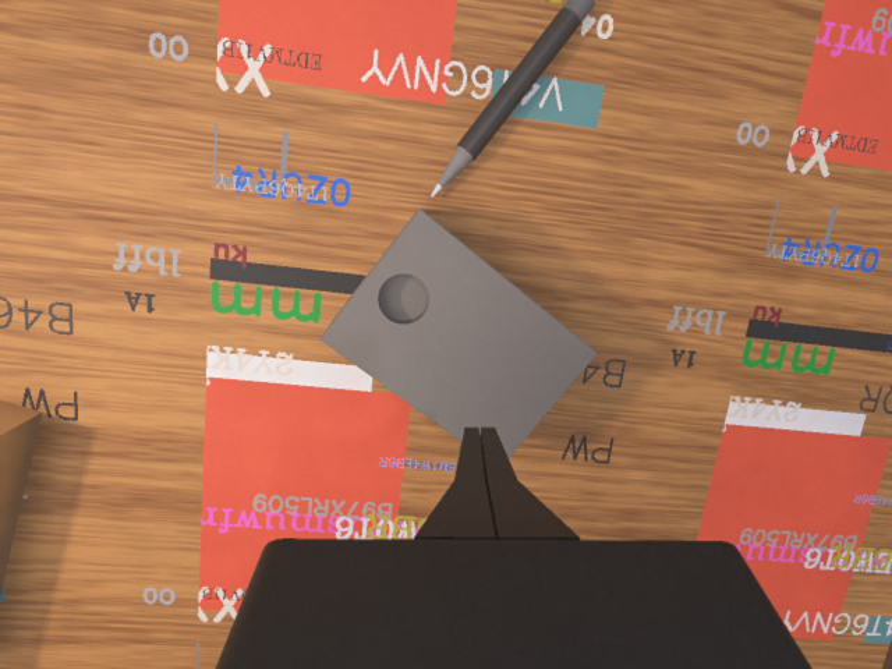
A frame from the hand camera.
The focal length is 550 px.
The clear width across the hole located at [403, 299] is 2.3 cm.
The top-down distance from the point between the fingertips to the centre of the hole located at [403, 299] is 3.9 cm.
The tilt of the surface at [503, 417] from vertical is 90 deg.
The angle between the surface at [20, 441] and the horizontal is 90 deg.
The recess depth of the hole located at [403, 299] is 0.9 cm.
